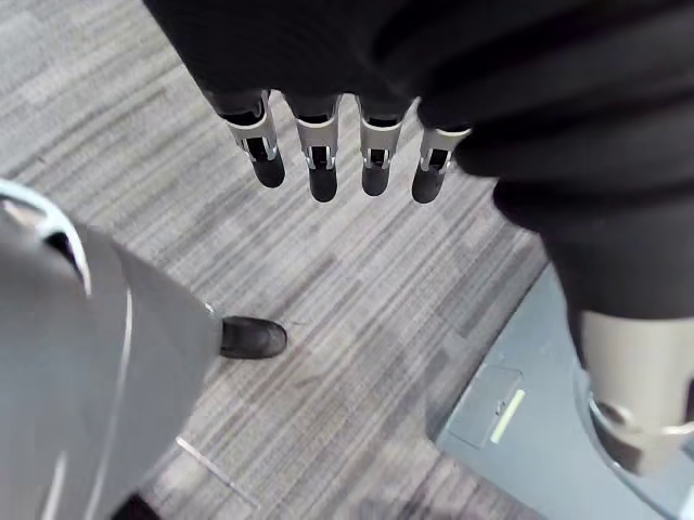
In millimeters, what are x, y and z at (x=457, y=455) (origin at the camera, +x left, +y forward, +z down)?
(-161, 504, 289)

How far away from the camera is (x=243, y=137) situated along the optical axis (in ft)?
0.397

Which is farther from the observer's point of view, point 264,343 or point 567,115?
point 264,343

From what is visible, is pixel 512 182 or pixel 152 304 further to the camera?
pixel 152 304

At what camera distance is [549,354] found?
489 millimetres

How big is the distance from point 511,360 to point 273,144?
552 millimetres

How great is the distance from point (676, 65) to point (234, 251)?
54.9cm

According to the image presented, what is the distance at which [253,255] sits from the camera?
54.5 cm

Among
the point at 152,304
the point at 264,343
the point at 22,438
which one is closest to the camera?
the point at 22,438

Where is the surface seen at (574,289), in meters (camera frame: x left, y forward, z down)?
(-0.063, 0.092, 0.005)

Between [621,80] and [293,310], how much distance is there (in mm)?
529

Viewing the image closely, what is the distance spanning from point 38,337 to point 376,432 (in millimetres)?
535

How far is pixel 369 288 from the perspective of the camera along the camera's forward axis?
58.9 centimetres

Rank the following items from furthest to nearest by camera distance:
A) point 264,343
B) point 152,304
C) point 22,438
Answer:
point 264,343 > point 152,304 > point 22,438

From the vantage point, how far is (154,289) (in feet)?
0.621

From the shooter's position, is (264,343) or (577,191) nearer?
(577,191)

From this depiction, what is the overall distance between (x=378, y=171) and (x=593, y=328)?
110mm

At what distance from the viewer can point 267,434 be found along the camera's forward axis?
51.2 cm

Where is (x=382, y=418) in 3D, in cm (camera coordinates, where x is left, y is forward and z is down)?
(-4.9, 56.2, 25.8)

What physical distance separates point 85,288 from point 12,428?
0.195ft

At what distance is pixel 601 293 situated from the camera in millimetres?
85

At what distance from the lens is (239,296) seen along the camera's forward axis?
0.530 meters

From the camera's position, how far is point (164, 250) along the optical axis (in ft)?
1.671
